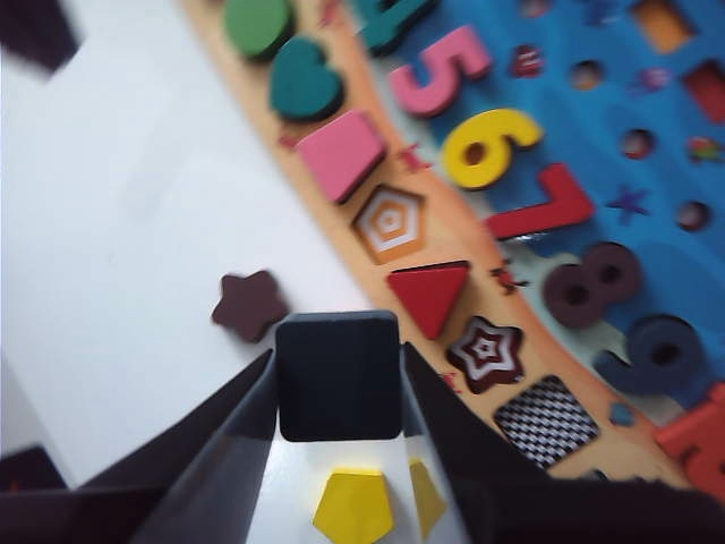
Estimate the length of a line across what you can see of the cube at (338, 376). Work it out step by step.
Actual size ~ 2.9 cm
Endpoints: (336, 313), (341, 440)
Apparent size = sqrt((341 - 336)**2 + (440 - 313)**2) = 127 px
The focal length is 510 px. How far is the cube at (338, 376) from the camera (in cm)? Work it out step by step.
Depth = focal length * actual size / apparent size = 510 * 2.9 / 127 = 11.6 cm
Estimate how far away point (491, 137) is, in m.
0.225
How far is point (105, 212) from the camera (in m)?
0.257
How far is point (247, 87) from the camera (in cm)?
25.7
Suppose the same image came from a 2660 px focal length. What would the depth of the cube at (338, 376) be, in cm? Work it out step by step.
Depth = focal length * actual size / apparent size = 2660 * 2.9 / 127 = 60.7 cm
